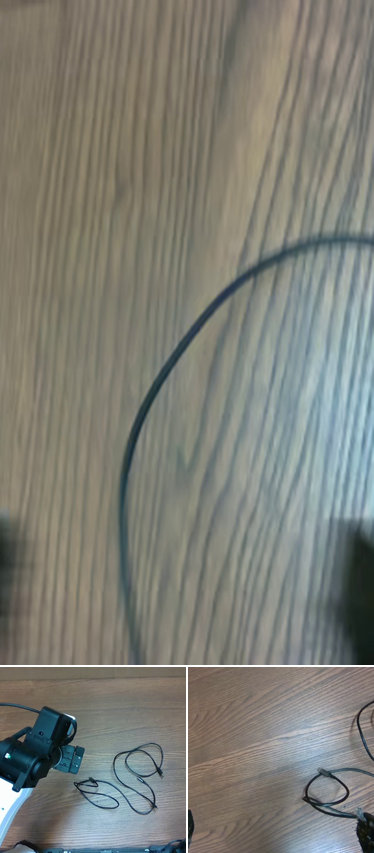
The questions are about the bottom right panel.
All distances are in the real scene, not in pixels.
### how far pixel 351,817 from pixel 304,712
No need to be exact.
Estimated: 0.26 metres.

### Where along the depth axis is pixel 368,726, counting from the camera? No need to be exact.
I'd estimate 0.38 metres.

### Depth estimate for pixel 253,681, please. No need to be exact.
Close to 0.41 metres.

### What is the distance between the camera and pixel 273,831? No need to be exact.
0.39 metres or so.

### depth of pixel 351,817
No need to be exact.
About 0.38 metres.

